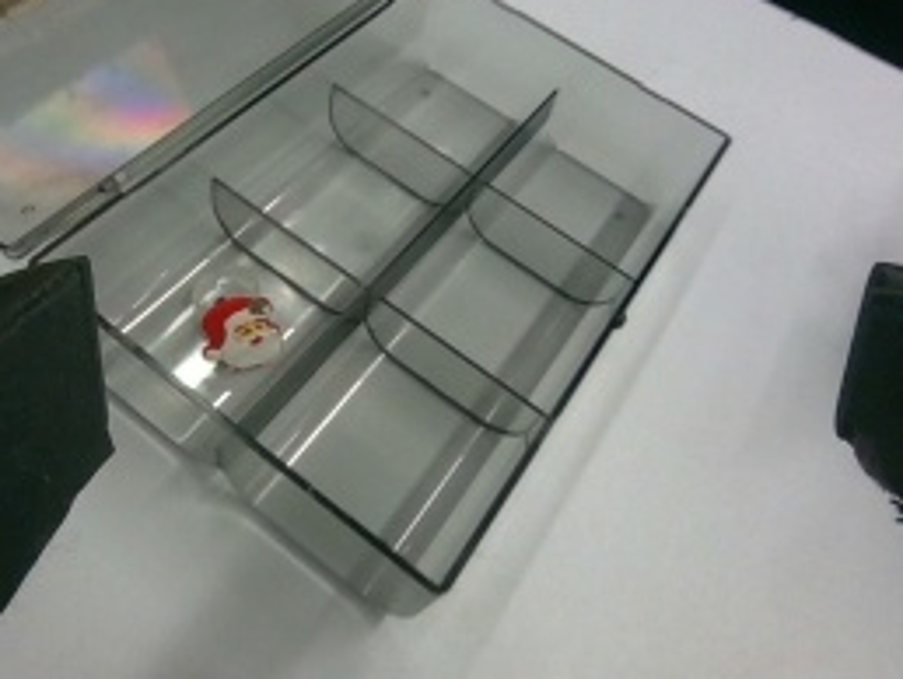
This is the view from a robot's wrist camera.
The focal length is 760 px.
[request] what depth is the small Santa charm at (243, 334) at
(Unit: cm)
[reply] Its depth is about 21.3 cm.
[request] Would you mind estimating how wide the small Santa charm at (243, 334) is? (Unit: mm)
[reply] Probably around 20 mm.
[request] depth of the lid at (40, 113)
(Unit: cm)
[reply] The depth is 26.3 cm.
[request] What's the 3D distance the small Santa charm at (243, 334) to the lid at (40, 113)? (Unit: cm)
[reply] Straight line: 11.9 cm.
